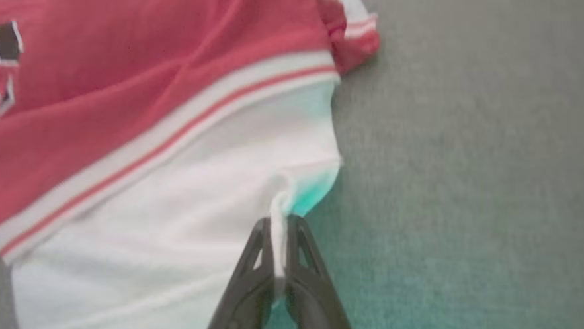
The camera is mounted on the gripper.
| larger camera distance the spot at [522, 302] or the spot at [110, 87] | the spot at [110, 87] |
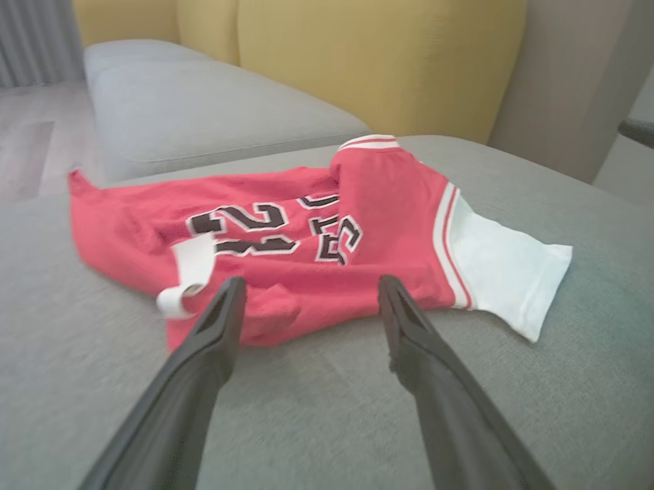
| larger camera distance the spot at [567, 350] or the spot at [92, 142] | the spot at [92, 142] |
